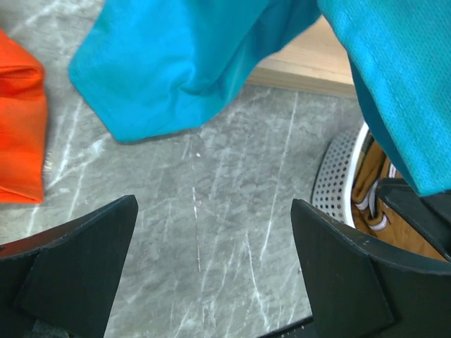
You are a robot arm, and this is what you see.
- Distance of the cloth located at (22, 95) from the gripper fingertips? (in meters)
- Around 0.20m
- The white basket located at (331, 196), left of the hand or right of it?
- Right
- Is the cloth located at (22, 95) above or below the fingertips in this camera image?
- Above
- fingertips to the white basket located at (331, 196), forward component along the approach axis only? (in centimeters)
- Around 15cm
